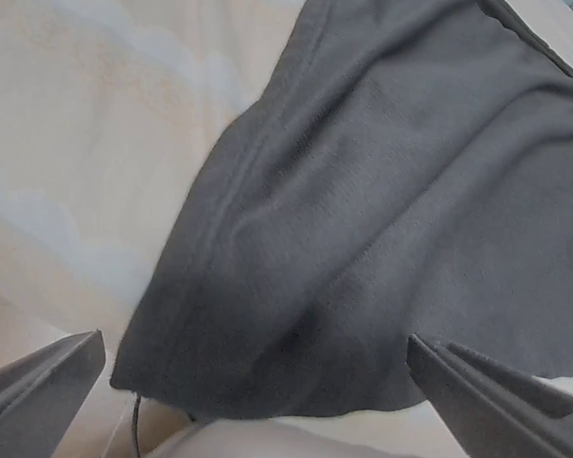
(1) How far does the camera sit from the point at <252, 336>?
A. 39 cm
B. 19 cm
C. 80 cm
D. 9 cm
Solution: D. 9 cm
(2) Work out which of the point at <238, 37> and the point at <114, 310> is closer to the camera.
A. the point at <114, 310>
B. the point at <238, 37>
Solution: A. the point at <114, 310>
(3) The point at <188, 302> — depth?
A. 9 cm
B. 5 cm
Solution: A. 9 cm
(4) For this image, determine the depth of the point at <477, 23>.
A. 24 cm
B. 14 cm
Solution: A. 24 cm
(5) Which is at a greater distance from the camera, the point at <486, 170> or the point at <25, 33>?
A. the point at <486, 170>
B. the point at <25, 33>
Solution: A. the point at <486, 170>
